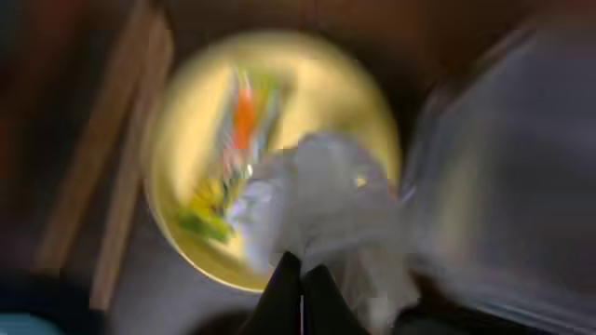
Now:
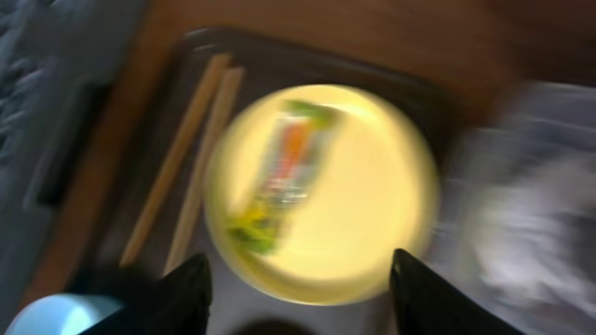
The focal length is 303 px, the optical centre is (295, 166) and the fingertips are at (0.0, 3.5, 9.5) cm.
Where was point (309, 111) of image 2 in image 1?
[259, 73]
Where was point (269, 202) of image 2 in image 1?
[224, 180]
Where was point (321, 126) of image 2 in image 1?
[273, 92]
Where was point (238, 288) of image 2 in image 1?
[196, 283]
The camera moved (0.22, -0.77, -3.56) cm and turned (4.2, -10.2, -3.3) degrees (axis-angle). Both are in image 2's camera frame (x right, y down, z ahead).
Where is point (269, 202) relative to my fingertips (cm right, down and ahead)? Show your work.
In image 1: (224, 180)
Lens distortion: small
With the camera's turn undone = (224, 180) rotated by (-4.2, 10.2, 3.3) degrees = (278, 199)
Parallax in x = 278 - 269 = 9 px, too small to triangulate
Depth by eye ≈ 27.7 cm
Right of the camera = (x - centre x) × depth / focal length = (269 - 295) × 27.7 / 303 = -2.4 cm
Down from the camera = (y - centre y) × depth / focal length = (202 - 166) × 27.7 / 303 = 3.3 cm
From the fingertips = (right, down, depth) - fingertips = (-2.4, 3.3, 27.7) - (0.0, 3.5, 9.5) = (-2.4, -0.2, 18.2) cm
Would closing now pinch that exact spot? no
